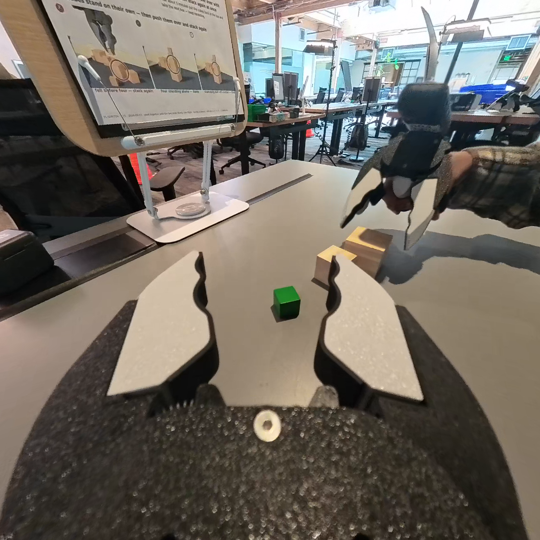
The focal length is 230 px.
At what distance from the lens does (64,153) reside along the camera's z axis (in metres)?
0.610

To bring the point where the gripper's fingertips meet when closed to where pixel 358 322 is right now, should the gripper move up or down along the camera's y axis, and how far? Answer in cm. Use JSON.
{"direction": "down", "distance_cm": 2.8}

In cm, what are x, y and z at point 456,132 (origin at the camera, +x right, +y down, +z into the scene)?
(126.8, -93.8, 154.4)

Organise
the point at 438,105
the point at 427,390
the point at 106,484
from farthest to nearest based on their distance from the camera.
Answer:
1. the point at 438,105
2. the point at 427,390
3. the point at 106,484

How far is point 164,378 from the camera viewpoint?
6.2 centimetres

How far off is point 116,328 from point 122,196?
0.802 m

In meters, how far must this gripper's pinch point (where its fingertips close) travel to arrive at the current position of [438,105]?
0.251

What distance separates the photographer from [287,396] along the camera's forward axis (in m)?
0.199

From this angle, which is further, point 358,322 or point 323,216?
point 323,216

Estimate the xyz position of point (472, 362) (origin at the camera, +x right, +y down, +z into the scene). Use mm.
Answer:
(199, 92, 223)

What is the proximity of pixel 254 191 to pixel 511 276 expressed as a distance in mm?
524

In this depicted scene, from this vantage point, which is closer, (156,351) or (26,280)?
(156,351)

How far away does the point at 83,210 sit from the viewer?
770 millimetres

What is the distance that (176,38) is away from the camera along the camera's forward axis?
33.8 centimetres

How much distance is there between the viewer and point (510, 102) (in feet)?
4.641

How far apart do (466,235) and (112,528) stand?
1.823ft

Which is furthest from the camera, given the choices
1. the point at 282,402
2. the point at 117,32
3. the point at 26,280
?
the point at 26,280

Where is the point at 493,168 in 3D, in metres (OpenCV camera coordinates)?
(0.300, -0.136, 0.305)

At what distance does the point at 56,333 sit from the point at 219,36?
0.516 metres

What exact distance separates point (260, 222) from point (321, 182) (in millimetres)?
309

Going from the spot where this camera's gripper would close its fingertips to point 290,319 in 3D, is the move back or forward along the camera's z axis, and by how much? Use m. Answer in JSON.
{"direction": "forward", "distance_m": 0.123}

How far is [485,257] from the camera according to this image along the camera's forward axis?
0.365 metres

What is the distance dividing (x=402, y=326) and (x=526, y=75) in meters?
7.086

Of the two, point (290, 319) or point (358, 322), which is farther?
point (290, 319)

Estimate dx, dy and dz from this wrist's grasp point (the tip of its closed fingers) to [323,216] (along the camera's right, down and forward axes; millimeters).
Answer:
(115, -105, 343)

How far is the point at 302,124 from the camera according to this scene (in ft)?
8.698

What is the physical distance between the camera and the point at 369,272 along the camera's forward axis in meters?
0.316
